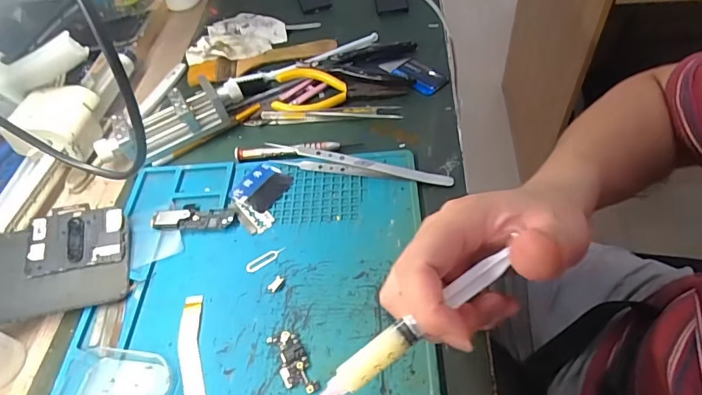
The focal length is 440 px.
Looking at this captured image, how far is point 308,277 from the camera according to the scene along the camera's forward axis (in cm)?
32.1

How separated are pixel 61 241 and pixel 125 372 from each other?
12.2cm

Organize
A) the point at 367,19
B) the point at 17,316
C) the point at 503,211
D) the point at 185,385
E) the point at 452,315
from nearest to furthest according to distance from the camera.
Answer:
the point at 452,315 < the point at 503,211 < the point at 185,385 < the point at 17,316 < the point at 367,19

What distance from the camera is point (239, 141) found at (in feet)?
1.37

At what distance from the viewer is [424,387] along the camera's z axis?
26.3cm

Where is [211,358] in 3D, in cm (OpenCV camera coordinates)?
(-9.2, 10.6, 29.0)

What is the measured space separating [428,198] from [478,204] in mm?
131

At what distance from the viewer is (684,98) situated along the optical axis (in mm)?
345

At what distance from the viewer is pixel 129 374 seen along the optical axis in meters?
0.29

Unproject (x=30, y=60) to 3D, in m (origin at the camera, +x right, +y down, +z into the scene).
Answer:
(-0.294, -0.126, 0.405)

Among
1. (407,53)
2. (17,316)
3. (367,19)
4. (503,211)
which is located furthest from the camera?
(367,19)

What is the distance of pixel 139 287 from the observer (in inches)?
12.88

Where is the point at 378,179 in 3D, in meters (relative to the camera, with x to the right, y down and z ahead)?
(0.023, -0.015, 0.369)

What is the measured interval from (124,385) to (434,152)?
0.940ft

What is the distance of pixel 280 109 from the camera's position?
1.397 feet

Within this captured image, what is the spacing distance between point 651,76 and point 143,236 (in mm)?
448

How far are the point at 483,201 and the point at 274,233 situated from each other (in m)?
0.18

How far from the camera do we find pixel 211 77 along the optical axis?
0.48 metres

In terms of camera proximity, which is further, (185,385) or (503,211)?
(185,385)

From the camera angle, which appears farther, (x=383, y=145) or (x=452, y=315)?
(x=383, y=145)

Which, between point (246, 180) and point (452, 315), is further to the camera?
point (246, 180)

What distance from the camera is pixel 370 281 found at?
0.31 meters

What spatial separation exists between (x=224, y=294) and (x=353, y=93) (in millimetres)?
226
